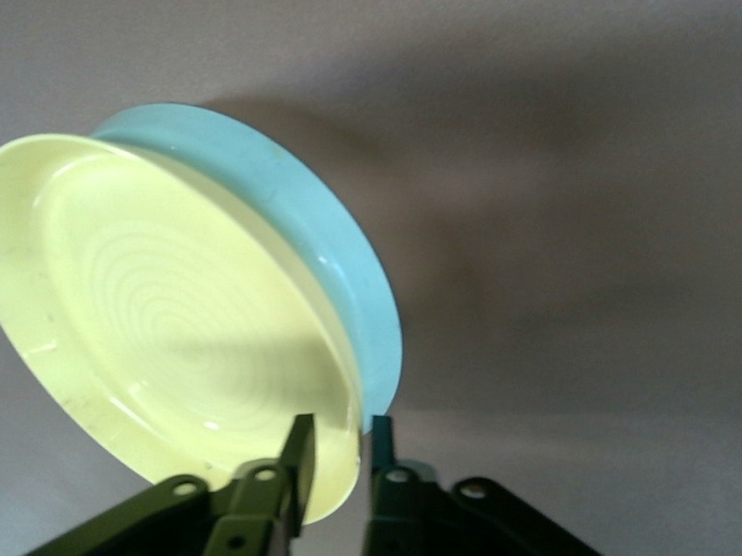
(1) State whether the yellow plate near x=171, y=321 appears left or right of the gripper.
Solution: Left.
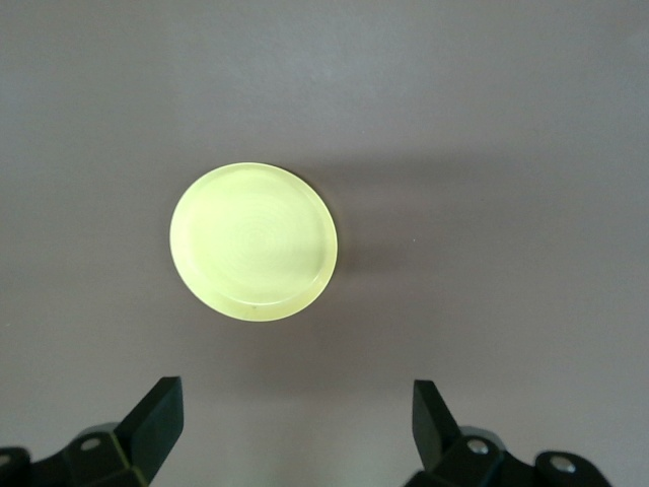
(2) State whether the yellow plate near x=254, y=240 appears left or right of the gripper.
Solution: Left.
